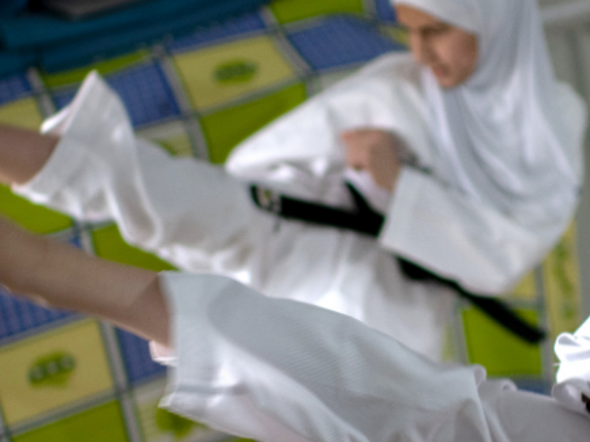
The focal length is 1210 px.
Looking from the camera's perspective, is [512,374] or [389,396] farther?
[512,374]

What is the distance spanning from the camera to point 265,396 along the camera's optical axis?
125 cm

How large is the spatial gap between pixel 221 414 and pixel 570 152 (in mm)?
1382

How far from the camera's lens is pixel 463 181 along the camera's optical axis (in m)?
2.37

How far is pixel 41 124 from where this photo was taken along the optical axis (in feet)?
8.76

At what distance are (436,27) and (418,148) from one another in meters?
0.24

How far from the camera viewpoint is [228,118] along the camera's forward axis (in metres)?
2.79

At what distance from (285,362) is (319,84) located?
165 cm

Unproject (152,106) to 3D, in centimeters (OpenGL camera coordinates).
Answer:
(-31, 25, -274)

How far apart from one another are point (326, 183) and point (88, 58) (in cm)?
69

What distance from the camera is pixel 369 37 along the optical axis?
9.71 ft

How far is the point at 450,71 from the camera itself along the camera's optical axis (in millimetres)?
2385

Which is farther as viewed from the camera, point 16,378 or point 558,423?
point 16,378

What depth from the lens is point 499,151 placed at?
2414 millimetres

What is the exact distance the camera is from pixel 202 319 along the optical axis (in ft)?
4.16

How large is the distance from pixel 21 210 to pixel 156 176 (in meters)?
0.60

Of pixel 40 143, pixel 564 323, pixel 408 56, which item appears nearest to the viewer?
pixel 40 143

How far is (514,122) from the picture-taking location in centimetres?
244

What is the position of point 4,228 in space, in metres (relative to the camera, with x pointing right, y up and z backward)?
(-0.31, -0.01, -1.36)

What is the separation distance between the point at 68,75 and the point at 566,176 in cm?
111

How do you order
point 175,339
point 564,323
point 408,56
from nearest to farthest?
1. point 175,339
2. point 408,56
3. point 564,323

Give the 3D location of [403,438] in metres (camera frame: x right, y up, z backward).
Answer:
(0.12, -0.24, -1.31)

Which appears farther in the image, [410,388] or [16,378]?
[16,378]
